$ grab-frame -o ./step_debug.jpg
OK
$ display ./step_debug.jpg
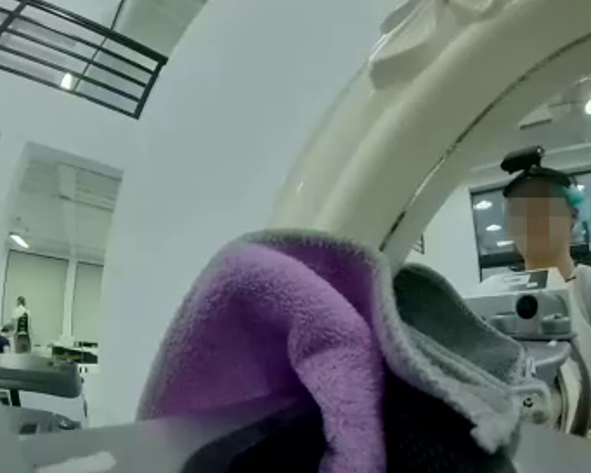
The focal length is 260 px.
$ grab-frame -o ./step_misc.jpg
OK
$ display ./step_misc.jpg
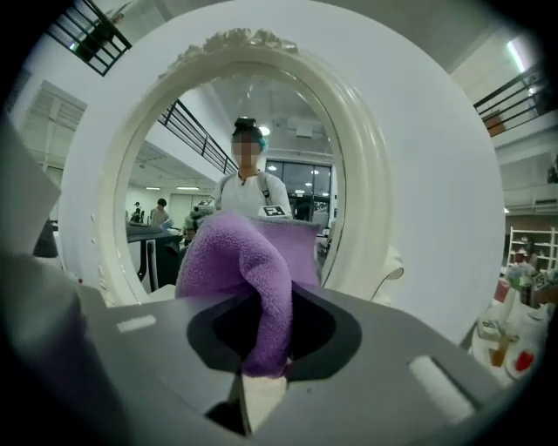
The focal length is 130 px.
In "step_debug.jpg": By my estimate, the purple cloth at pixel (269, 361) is 96 mm from the camera.
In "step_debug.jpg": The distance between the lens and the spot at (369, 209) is 100 mm.
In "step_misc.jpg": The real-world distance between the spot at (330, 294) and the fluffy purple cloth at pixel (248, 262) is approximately 59 mm.
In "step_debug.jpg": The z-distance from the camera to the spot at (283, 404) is 80 mm.
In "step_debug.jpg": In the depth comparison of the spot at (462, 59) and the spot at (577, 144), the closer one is the spot at (462, 59).
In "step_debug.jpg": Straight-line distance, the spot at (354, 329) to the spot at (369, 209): 47 mm.
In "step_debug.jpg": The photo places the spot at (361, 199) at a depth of 99 mm.
